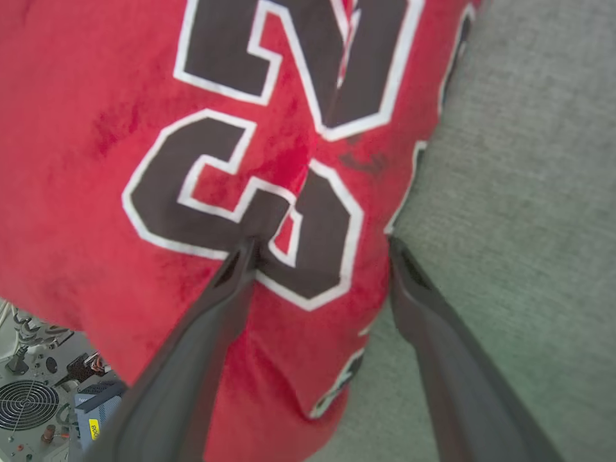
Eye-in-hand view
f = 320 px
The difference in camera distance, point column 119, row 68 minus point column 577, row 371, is 3.1cm.
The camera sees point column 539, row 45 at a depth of 8.1cm.
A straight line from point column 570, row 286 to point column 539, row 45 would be 6.7cm long.
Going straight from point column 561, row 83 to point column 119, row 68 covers 14.7cm.
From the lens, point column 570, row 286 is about 8.5cm away.
